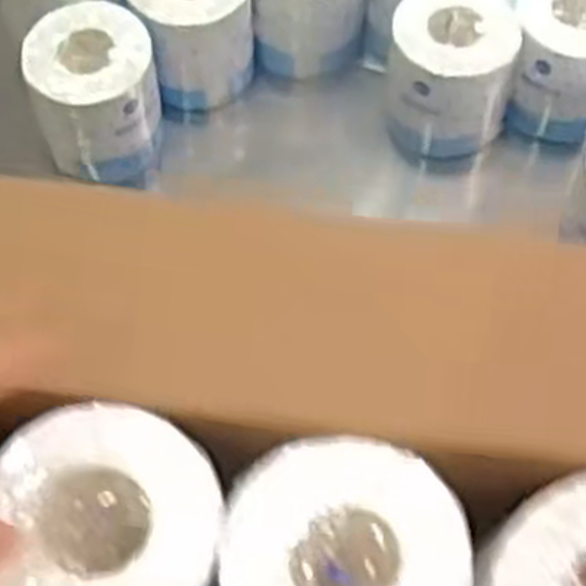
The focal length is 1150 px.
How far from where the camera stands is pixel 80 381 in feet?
1.381

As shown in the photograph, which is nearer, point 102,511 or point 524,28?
point 102,511

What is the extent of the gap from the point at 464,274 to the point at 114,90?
0.432m

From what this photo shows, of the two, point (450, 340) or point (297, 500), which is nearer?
point (297, 500)

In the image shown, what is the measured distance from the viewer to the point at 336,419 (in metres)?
0.488

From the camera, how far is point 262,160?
3.593ft

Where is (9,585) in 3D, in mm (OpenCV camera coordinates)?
(-112, 115, 452)

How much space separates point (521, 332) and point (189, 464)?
0.158m

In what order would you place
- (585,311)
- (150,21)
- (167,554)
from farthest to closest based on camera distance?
(150,21) → (585,311) → (167,554)

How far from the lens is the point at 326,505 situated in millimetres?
461

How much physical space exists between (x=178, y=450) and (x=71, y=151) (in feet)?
1.613

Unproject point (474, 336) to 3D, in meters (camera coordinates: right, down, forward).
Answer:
(0.080, 0.019, 0.511)

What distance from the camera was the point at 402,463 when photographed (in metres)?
0.465

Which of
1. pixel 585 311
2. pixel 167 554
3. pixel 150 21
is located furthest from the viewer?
pixel 150 21

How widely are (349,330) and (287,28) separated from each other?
515mm

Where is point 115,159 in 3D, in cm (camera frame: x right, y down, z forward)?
(-14.4, -10.8, 92.4)

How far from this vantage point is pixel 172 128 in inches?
39.03

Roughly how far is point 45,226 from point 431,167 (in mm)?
573

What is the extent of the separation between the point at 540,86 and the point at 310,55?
197mm

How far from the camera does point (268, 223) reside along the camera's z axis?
0.515 metres

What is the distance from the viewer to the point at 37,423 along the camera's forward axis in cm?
47.7

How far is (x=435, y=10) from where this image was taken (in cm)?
89.8
